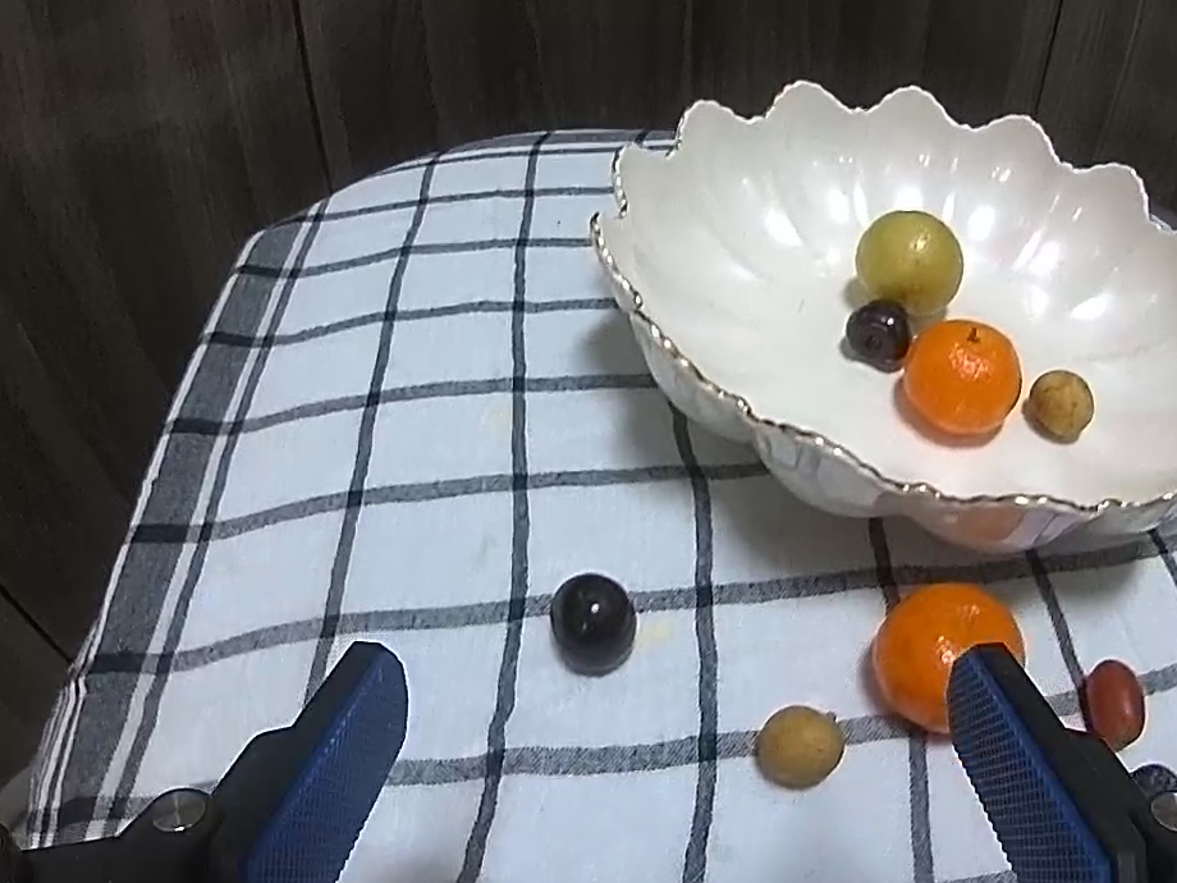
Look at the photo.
If the yellow-green fruit at (910, 260) were slid straight toward the dark round fruit at (590, 612), would it move right or left across the image?

left

If the dark round fruit at (590, 612) and the yellow-green fruit at (910, 260) are sorted by x with reverse=False, which ends up last, the dark round fruit at (590, 612) or the yellow-green fruit at (910, 260)?

the yellow-green fruit

If you index the photo as a matrix with rows counted from the top, does the dark round fruit at (590, 612) sit in a later row than the yellow-green fruit at (910, 260)?

yes

